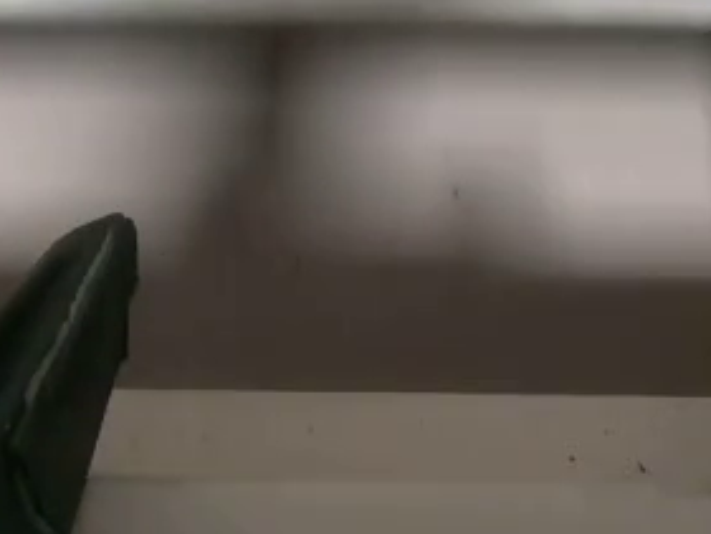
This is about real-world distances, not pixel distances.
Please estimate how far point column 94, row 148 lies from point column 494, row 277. Roughly 0.168 metres
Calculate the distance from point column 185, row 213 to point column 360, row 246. Roughly 0.069 metres
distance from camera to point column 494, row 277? Roughly 0.321 metres
